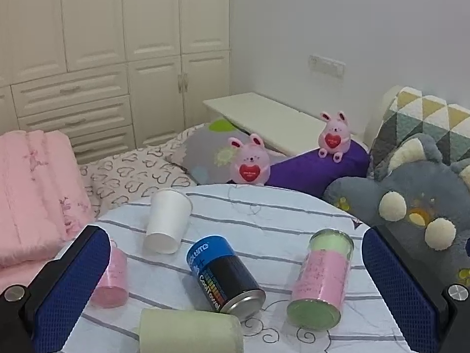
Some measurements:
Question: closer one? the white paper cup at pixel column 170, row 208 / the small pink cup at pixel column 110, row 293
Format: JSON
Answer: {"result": "small pink cup"}

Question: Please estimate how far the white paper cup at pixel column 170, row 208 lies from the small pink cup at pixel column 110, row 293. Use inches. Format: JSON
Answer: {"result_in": 6.5}

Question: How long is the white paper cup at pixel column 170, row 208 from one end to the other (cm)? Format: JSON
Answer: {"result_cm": 10.2}

